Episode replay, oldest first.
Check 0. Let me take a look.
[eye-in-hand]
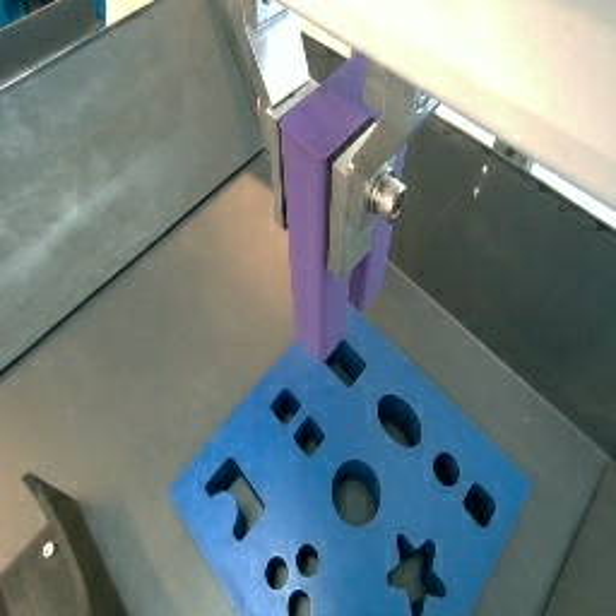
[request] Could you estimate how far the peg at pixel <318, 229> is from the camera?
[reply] 136 mm
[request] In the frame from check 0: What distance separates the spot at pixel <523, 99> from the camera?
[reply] 64 mm
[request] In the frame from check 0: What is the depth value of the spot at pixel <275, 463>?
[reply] 340 mm
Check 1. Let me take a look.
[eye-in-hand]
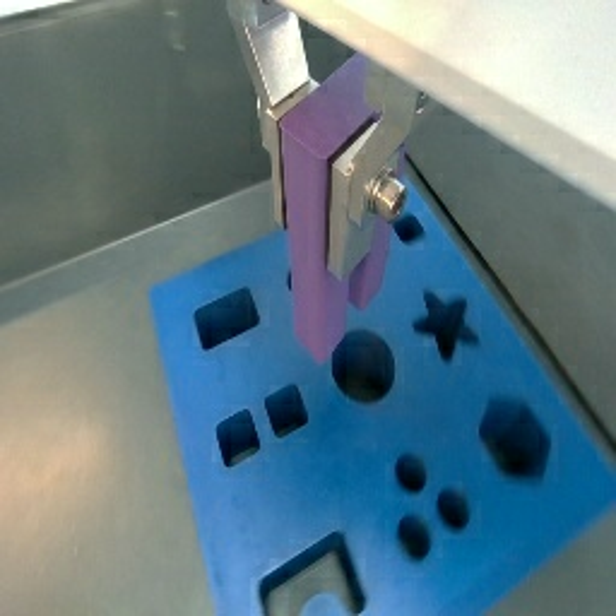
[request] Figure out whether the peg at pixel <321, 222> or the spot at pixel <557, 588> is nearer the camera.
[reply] the peg at pixel <321, 222>
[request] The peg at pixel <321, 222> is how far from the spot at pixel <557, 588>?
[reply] 242 mm
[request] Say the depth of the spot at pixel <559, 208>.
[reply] 302 mm
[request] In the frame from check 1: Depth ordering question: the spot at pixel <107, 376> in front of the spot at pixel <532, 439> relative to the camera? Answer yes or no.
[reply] no
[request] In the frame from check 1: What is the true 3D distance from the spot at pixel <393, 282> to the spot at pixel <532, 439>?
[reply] 118 mm
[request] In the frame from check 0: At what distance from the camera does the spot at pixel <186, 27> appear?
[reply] 510 mm
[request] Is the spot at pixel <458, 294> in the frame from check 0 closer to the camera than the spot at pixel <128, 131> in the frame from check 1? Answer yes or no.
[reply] no
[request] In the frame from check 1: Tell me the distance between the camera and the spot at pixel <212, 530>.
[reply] 204 mm
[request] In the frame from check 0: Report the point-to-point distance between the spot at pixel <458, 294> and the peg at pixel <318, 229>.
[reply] 351 mm
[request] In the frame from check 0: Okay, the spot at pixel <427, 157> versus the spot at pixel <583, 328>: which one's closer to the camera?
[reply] the spot at pixel <583, 328>
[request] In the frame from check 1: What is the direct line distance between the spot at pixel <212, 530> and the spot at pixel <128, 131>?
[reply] 263 mm
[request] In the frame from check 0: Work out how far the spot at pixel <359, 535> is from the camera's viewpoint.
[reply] 311 mm
